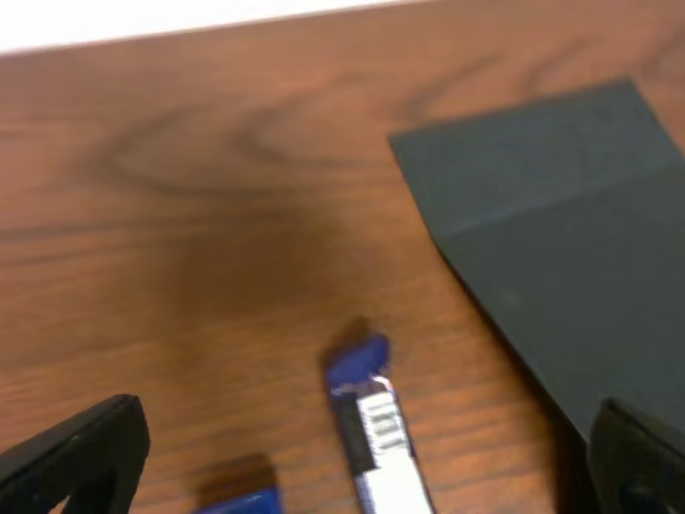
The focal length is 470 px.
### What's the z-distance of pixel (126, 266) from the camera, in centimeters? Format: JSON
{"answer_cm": 25.9}

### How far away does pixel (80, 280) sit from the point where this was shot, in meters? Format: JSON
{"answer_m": 0.254}

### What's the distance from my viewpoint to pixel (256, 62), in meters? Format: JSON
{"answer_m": 0.319}

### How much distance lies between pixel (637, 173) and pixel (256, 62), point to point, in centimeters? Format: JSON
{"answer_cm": 27.1}

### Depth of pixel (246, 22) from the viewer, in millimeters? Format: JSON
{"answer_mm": 331}

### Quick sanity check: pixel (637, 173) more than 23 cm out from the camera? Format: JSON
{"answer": true}

